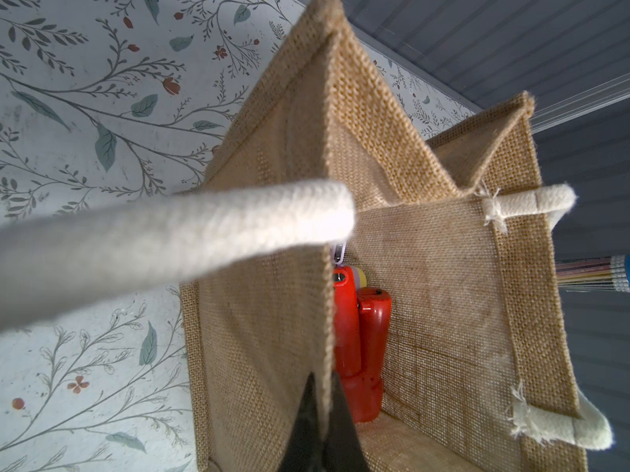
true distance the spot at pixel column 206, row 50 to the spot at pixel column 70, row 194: 201mm
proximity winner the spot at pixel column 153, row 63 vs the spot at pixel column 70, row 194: the spot at pixel column 70, row 194
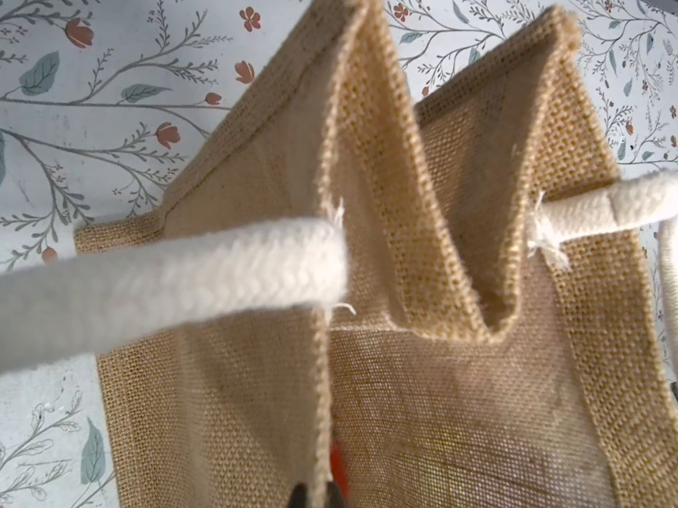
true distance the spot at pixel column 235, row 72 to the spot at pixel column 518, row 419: 272mm
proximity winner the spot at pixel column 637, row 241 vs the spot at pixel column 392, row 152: the spot at pixel column 392, row 152
